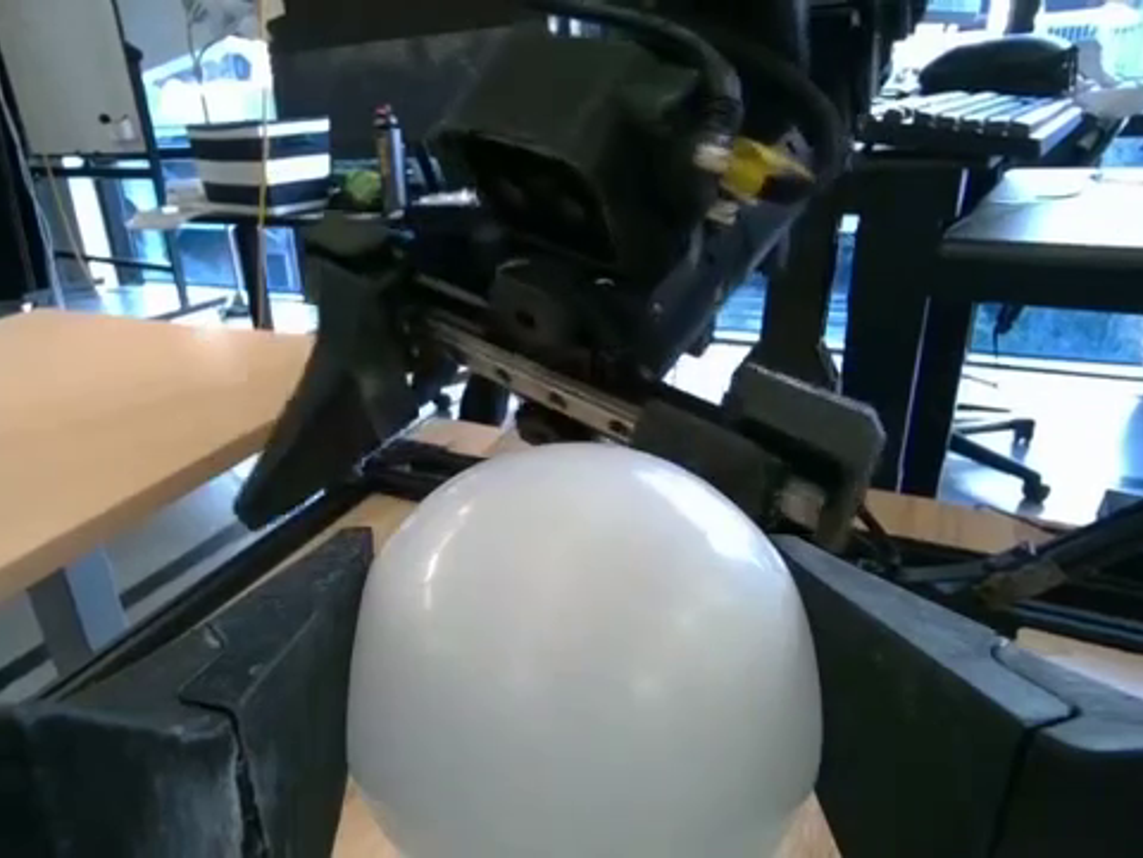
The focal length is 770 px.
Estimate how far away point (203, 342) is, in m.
0.880
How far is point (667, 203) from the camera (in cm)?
17.7
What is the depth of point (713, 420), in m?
0.196
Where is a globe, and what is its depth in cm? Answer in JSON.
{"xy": [394, 644], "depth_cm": 8.5}
